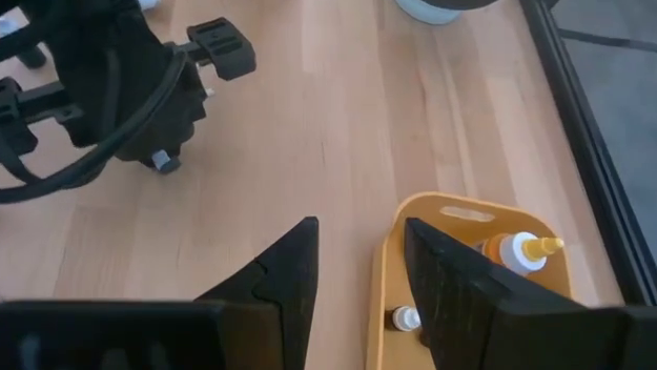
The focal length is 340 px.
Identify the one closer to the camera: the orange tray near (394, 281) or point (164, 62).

Point (164, 62)

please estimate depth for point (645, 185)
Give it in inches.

Approximately 66.1 inches

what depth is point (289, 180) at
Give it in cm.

Approximately 32.1 centimeters

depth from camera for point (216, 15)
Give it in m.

Approximately 0.375 meters

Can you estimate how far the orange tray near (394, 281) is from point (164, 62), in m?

Approximately 0.247 meters

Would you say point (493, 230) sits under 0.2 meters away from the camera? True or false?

False

